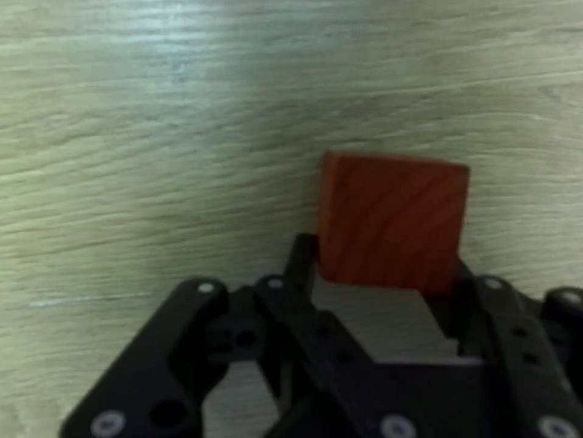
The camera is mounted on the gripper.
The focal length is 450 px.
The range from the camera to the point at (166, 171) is 0.161 metres.
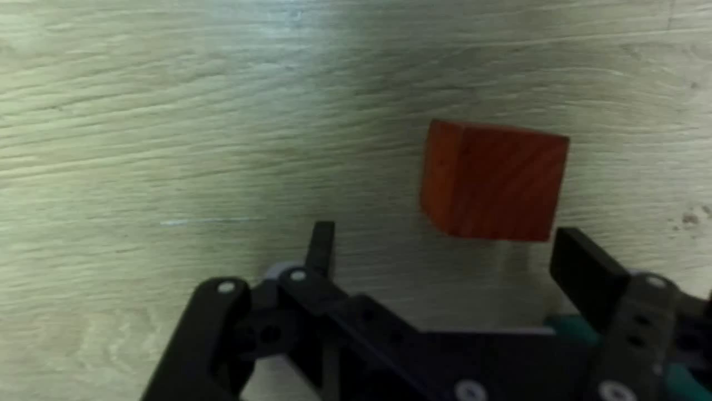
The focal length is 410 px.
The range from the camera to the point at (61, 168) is 0.165 metres.
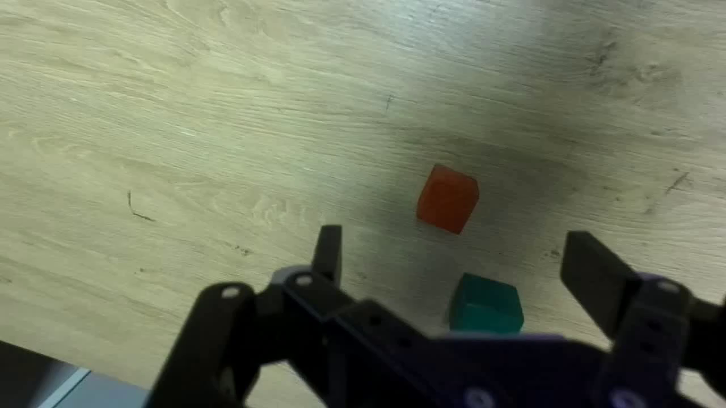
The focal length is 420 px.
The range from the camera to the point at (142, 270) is 0.468 metres.
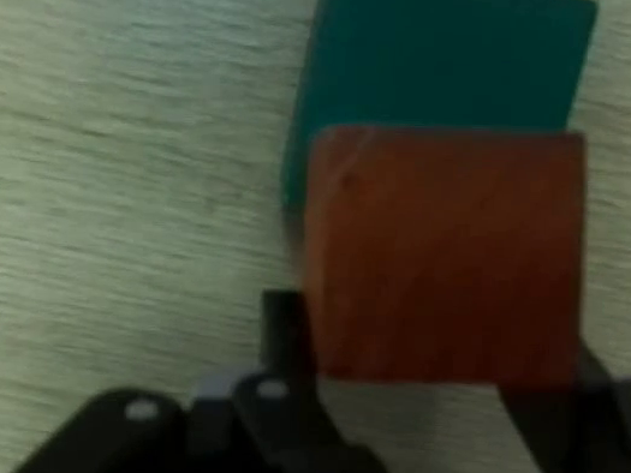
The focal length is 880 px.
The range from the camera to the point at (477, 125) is 0.178 metres.
